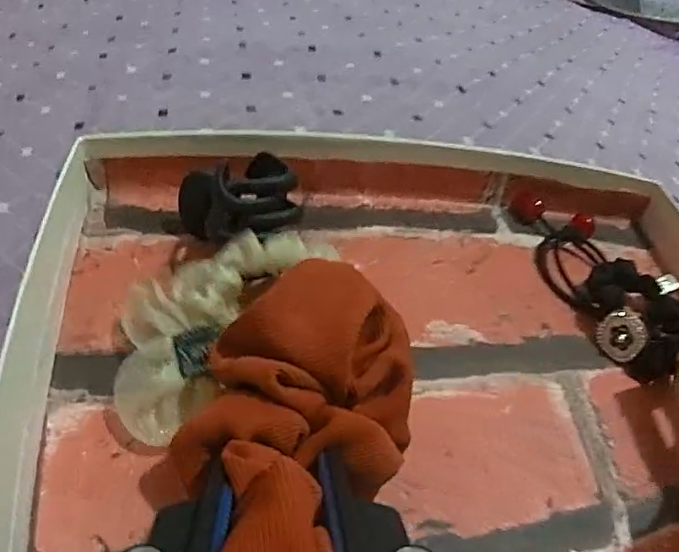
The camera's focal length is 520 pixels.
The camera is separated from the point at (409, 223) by 251 mm.
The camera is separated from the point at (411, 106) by 337 mm.
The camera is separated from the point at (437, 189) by 262 mm.
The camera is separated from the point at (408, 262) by 231 mm.
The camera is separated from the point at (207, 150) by 224 mm.
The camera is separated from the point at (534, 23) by 620 mm.
